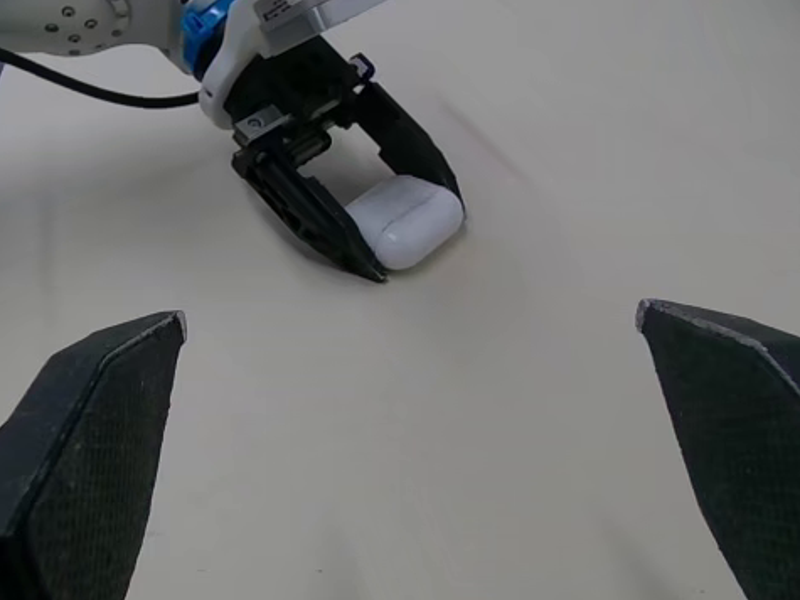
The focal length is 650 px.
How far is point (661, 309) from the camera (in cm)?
9.9
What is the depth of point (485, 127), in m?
0.412
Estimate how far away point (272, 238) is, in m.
0.355
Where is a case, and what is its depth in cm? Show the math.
Location: (410, 218)
Endpoints: (367, 244), (447, 190)
Span in the image = √((447 − 367)² + (244 − 190)²) = 97 px
Real span ≈ 4.9 cm
Depth = focal length × real span ÷ span in the image = 650 × 4.9 ÷ 97 = 32.8 cm
